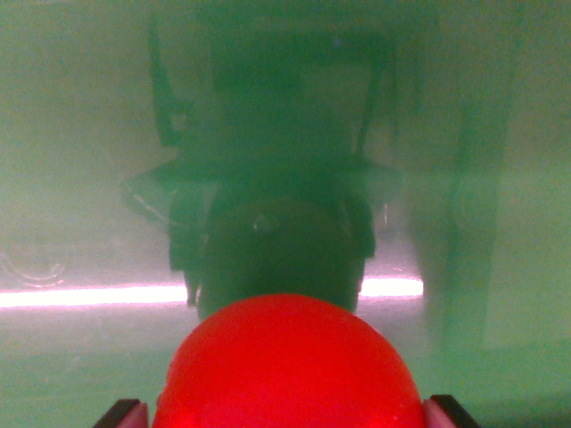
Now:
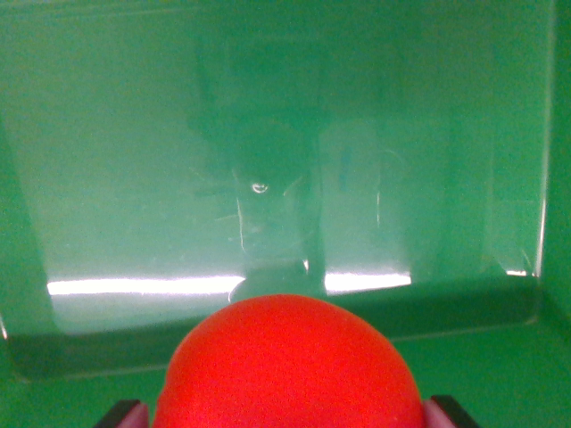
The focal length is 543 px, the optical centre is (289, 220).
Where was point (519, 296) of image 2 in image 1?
out of view
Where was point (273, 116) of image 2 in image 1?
[290, 101]
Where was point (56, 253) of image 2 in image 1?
out of view
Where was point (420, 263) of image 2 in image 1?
[543, 359]
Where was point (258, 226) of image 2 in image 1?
hidden
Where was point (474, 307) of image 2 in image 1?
out of view
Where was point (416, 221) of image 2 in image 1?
[541, 289]
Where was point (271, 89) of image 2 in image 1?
[288, 49]
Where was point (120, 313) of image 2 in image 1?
out of view
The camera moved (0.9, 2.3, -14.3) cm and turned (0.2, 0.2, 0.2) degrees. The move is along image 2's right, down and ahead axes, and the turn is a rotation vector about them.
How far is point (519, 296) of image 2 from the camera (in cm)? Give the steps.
In image 1: out of view, so can't triangulate
Depth ≈ 35.3 cm
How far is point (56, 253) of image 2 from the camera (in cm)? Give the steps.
In image 1: out of view, so can't triangulate
Depth ≈ 32.3 cm
